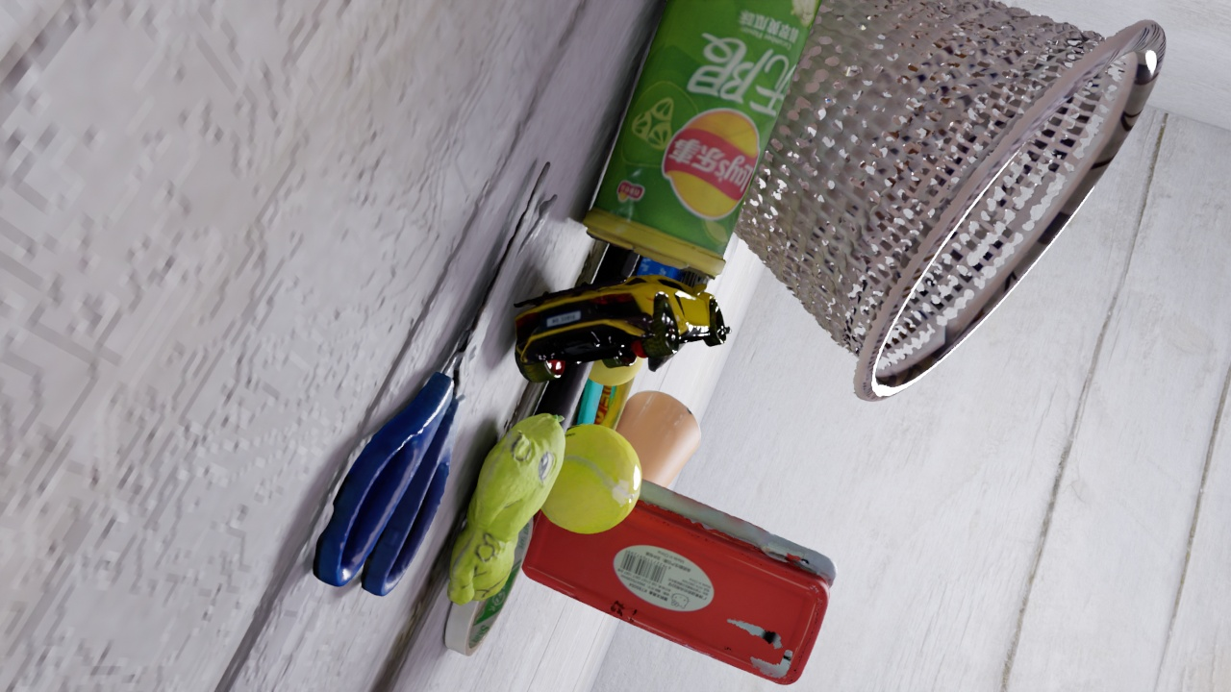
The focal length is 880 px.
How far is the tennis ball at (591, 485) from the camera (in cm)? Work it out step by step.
Edge pixels: (612, 428), (577, 533)
Physical span: about 6.7 cm
Span in the image = sqrt((612 - 577)^2 + (533 - 428)^2) = 111 px
Distance = focal length * physical span / span in the image = 880 * 6.7 / 111 = 53.1 cm
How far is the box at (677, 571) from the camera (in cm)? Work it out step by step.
Edge pixels: (538, 516), (820, 631)
Physical span: about 21.1 cm
Span in the image = sqrt((820 - 538)^2 + (631 - 516)^2) = 305 px
Distance = focal length * physical span / span in the image = 880 * 21.1 / 305 = 60.9 cm
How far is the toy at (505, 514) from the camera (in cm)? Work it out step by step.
Edge pixels: (547, 414), (454, 604)
Physical span: about 10.2 cm
Span in the image = sqrt((547 - 454)^2 + (604 - 414)^2) = 212 px
Distance = focal length * physical span / span in the image = 880 * 10.2 / 212 = 42.3 cm
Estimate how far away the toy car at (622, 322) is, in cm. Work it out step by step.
Edge pixels: (515, 338), (722, 313)
Physical span: about 10.0 cm
Span in the image = sqrt((722 - 515)^2 + (338 - 313)^2) = 209 px
Distance = focal length * physical span / span in the image = 880 * 10.0 / 209 = 42.1 cm
